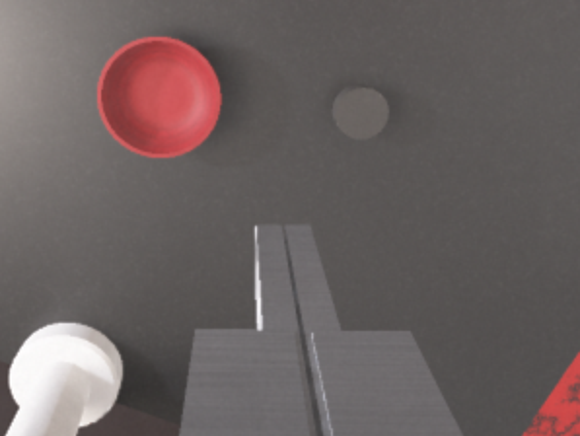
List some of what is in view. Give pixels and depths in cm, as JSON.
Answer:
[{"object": "cap", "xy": [361, 111], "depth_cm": 39.1}, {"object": "bowl", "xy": [158, 96], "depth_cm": 37.9}]

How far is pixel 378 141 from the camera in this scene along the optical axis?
418mm

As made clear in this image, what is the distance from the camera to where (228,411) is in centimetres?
7.5

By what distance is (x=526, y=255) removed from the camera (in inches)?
18.67

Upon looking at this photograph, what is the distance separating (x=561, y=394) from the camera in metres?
1.693

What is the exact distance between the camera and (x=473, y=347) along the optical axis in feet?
1.661

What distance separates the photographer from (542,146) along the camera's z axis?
0.435 m

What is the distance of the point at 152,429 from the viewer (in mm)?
810
